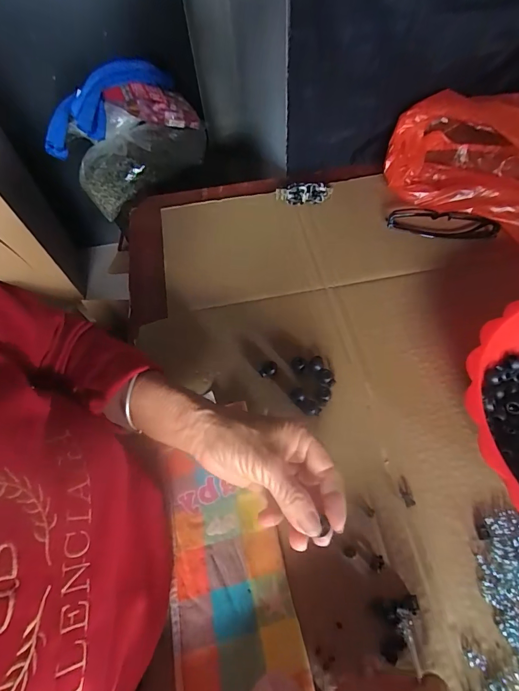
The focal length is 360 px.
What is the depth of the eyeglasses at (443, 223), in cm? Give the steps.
Edge pixels: (386, 219), (500, 230)
Actual size ~ 14.9 cm
Size in the image = sqrt((500 - 386)**2 + (230 - 219)**2) = 115 px
Distance = focal length * actual size / size in the image = 360 * 14.9 / 115 = 46.6 cm
